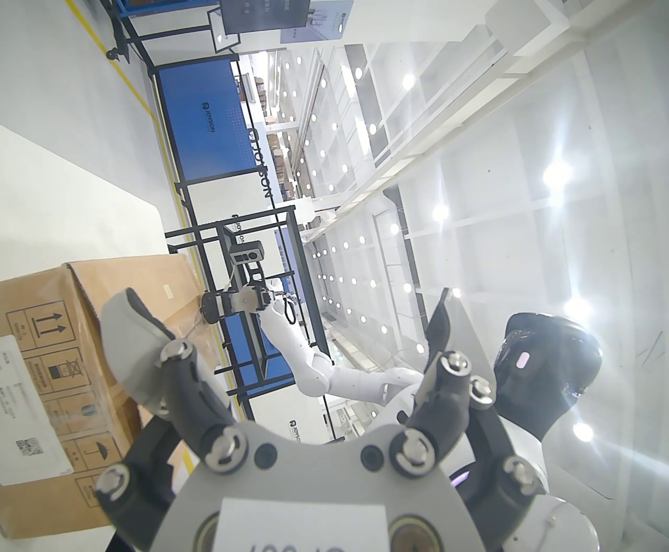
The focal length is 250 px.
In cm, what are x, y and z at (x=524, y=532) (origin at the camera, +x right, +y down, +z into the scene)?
(26.5, 32.7, 28.2)

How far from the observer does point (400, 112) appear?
4.24 meters

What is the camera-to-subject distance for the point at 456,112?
354.3cm

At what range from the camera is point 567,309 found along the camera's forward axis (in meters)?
3.32

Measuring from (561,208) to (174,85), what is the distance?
5187 millimetres

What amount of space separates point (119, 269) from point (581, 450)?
5.01 metres

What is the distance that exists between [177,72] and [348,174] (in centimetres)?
353.0

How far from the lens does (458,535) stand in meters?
0.04

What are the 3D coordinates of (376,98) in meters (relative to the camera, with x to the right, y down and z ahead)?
(1.024, -3.317, 4.432)

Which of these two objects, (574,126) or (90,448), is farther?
(574,126)

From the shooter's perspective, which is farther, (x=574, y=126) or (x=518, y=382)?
(x=574, y=126)

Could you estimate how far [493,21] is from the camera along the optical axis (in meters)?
2.79

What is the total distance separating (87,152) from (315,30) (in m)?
2.84

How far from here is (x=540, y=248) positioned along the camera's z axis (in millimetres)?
3393

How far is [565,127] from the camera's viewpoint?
296.3 cm

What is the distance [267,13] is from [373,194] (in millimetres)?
3875

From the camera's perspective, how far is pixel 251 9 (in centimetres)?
201.6

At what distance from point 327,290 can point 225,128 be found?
4.42 meters

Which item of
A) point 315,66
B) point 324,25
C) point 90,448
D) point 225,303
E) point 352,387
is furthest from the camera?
point 315,66

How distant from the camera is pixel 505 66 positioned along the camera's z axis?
2.94m

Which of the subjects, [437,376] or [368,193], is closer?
[437,376]

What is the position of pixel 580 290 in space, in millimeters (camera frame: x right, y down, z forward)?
(3544, 141, 3184)

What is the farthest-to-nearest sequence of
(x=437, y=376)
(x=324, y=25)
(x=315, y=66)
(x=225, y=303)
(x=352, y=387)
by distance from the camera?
(x=315, y=66) → (x=324, y=25) → (x=352, y=387) → (x=225, y=303) → (x=437, y=376)
